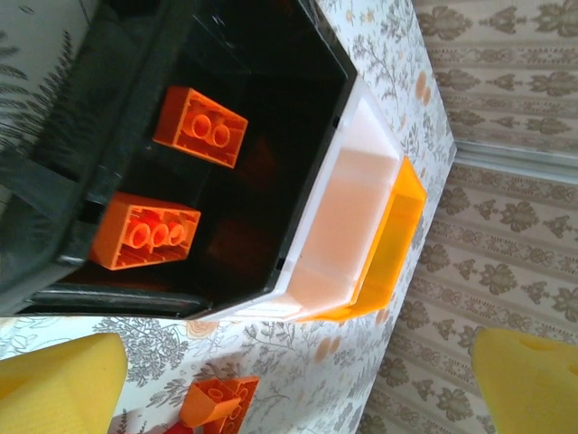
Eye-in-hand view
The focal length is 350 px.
> How far apart are the surface at (480, 85) and the surface at (111, 16) in real space, point to point? Give it in mm. Number only.
579
> distance camera the surface at (326, 150)
Give it in mm. Number only.
205
> What is the distance between the camera and the surface at (456, 369)? Give it in mm. Number only.
739
> If I'm looking through this camera, how far away is the surface at (111, 16)? Give it in mm. Number only.
144
> Taking depth into account, what's the distance between the surface at (326, 150) and the surface at (552, 129)? Give it in mm. Number only.
613
> Out of the surface at (552, 129) and the surface at (206, 178), which one is the farther away?
surface at (552, 129)
> Tell me how far it is between the surface at (206, 178) and the surface at (181, 164). Give it in mm. Number only.
21
